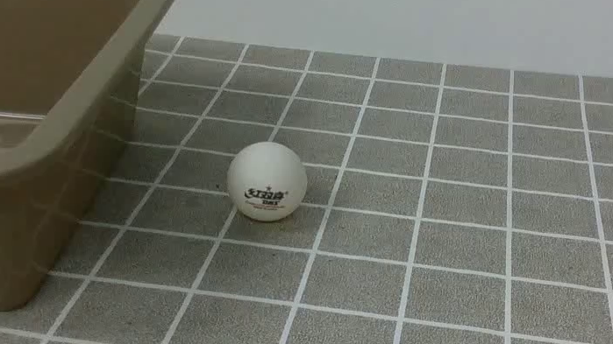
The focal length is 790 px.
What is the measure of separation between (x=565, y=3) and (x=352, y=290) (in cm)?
30.3

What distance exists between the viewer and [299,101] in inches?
22.14

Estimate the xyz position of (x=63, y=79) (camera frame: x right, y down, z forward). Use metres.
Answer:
(-0.147, -0.056, 0.508)

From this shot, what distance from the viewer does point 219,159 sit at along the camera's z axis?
49.5 centimetres

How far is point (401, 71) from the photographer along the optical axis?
606 mm

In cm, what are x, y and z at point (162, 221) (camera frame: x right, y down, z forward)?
(-7.7, 2.7, 43.8)

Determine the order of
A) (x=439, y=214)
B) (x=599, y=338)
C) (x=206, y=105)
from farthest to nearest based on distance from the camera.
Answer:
(x=206, y=105) → (x=439, y=214) → (x=599, y=338)

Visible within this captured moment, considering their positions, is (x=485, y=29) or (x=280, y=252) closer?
(x=280, y=252)

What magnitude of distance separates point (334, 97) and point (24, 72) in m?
0.199

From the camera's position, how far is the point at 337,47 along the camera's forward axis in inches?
24.57

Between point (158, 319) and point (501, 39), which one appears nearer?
point (158, 319)

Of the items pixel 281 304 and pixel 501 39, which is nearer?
pixel 281 304

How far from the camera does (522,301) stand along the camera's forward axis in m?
0.379

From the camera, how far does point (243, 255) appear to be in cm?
41.2

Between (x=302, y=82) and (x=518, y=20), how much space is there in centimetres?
16.6

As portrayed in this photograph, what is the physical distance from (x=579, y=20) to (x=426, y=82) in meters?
0.119

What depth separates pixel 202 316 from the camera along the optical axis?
0.373m

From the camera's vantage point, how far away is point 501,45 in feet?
1.953

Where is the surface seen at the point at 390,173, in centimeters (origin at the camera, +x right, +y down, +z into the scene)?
(5.1, 0.1, 48.0)

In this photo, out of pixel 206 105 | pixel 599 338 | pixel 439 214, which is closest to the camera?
pixel 599 338

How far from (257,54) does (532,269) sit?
0.312m

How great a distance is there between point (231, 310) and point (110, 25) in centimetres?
20.5

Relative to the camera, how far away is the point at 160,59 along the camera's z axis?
619mm
